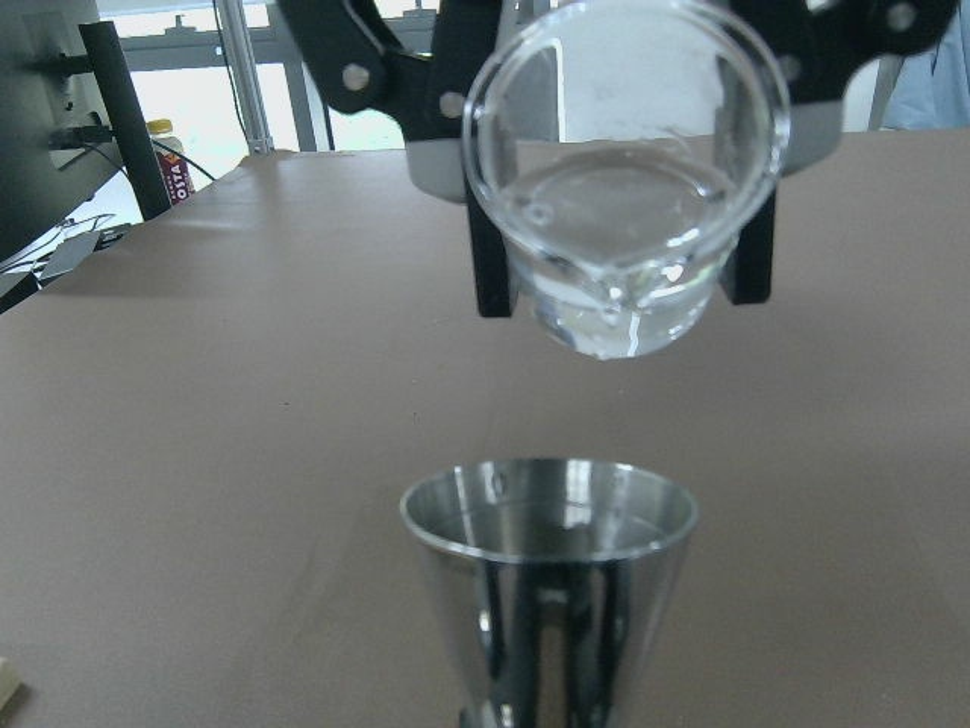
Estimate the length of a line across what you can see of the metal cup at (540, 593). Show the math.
Actual span ≈ 5.1 cm
Edges: (431, 593), (669, 593)
Apparent span = 669 - 431 = 238 px
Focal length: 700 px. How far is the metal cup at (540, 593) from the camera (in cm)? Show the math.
Depth = focal length * actual span / apparent span = 700 * 5.1 / 238 = 15.0 cm
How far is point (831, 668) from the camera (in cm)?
29.1
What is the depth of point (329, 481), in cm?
42.1
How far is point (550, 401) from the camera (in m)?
0.481
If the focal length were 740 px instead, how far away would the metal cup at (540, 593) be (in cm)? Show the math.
Depth = focal length * actual span / apparent span = 740 * 5.1 / 238 = 15.9 cm
